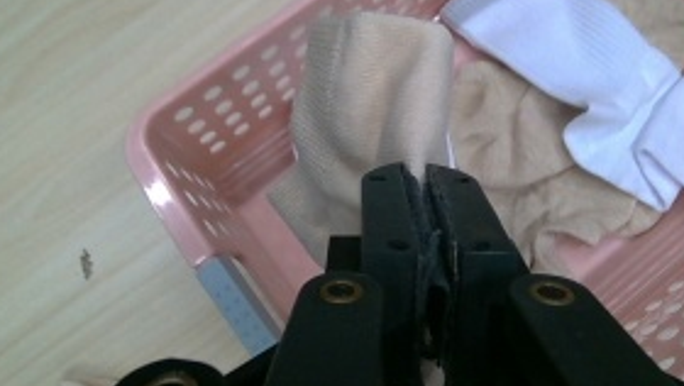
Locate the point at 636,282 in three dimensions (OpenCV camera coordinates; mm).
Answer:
(153, 46, 268)

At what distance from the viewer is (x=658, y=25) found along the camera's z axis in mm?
282

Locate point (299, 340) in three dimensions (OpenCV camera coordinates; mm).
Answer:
(-5, 18, 64)

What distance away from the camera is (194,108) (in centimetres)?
23.0

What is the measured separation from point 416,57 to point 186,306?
205mm

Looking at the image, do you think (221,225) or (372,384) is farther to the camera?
(221,225)

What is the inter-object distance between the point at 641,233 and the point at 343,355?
26.3 cm

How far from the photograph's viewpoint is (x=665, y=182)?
25.8 centimetres

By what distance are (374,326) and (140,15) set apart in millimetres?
302

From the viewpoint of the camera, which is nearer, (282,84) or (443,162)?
(443,162)

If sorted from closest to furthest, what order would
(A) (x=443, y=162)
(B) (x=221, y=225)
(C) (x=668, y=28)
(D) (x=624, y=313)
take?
(A) (x=443, y=162) < (B) (x=221, y=225) < (D) (x=624, y=313) < (C) (x=668, y=28)

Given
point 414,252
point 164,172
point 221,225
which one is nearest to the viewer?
point 414,252

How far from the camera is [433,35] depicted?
132 mm

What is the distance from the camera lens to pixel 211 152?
27.3cm

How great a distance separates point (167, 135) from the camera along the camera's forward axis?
23.2 centimetres

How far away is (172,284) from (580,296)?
250 millimetres

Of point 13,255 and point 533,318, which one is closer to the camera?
point 533,318

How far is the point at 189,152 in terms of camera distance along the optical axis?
0.256 meters

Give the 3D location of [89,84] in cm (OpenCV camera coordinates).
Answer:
(-14.5, -6.2, 30.9)

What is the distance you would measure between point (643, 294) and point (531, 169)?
88 millimetres

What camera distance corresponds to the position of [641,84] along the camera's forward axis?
26.8 cm

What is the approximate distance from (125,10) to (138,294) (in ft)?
0.540

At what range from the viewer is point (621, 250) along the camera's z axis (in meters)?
0.272
